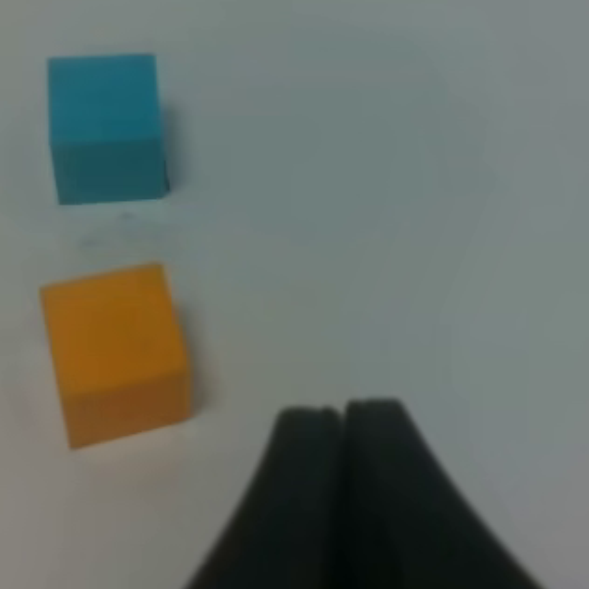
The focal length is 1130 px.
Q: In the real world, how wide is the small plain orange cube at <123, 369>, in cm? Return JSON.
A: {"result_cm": 4}
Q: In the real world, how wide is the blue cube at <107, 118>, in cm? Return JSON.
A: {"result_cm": 4}
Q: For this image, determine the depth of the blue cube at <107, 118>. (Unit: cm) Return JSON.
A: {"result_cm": 41}
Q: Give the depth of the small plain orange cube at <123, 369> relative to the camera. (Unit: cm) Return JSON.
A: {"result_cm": 35}
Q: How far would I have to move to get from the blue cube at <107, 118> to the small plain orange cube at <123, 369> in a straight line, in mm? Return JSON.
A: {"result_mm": 104}
